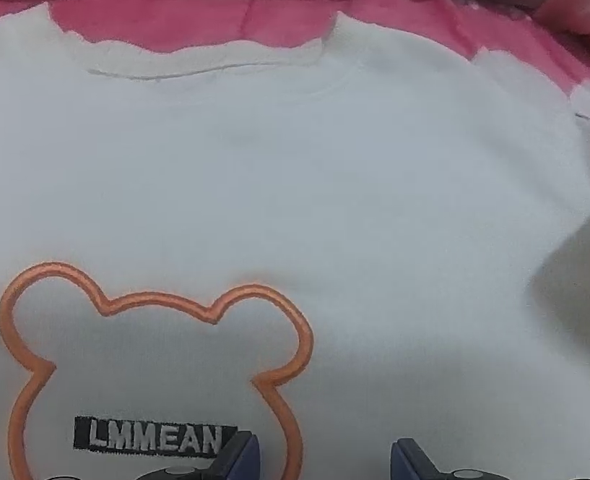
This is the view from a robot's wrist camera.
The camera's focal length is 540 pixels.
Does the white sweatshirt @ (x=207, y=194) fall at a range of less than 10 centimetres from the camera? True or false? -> False.
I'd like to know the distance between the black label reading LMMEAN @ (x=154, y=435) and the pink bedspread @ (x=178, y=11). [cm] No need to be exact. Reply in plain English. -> Straight-line distance, the black label reading LMMEAN @ (x=154, y=435) to the pink bedspread @ (x=178, y=11): 24 centimetres.
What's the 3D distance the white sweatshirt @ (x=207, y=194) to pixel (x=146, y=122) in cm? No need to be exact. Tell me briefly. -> Straight-line distance, the white sweatshirt @ (x=207, y=194) to pixel (x=146, y=122): 5 centimetres.
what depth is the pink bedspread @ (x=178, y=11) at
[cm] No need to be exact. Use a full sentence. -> The distance from the camera to the pink bedspread @ (x=178, y=11) is 29 centimetres.
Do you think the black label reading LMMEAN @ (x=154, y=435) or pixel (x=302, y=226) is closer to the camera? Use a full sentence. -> Checking the black label reading LMMEAN @ (x=154, y=435) against pixel (x=302, y=226), the one with less depth is the black label reading LMMEAN @ (x=154, y=435).
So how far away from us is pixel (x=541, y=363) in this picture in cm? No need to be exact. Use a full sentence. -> Seen from the camera, pixel (x=541, y=363) lies at a depth of 19 centimetres.
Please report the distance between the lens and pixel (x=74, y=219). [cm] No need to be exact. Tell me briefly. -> The distance between the lens and pixel (x=74, y=219) is 18 centimetres.
